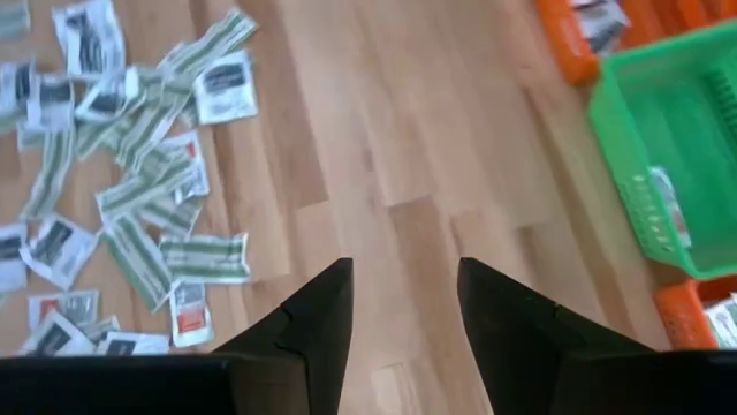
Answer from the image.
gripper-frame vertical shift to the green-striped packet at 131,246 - Down by 3.3 inches.
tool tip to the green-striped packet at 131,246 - 11.7 inches.
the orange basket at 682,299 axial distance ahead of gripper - 4.1 inches.
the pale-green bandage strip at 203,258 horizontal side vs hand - Left.
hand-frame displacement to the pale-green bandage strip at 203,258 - Left by 6.0 inches, down by 3.6 inches, forward by 6.9 inches.
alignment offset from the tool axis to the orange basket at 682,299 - Right by 7.3 inches, down by 3.2 inches.
